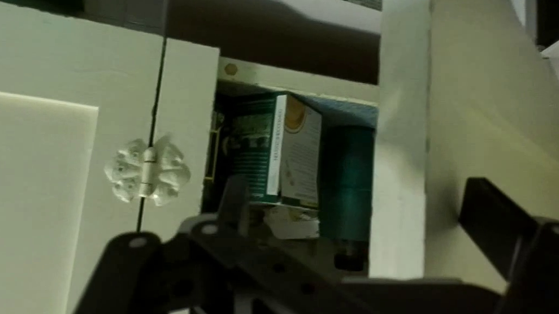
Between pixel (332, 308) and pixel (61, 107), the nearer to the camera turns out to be pixel (332, 308).
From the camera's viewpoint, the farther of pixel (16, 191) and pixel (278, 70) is pixel (278, 70).
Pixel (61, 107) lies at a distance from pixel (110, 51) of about six centimetres.
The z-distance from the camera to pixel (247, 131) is thirty-nine centimetres.
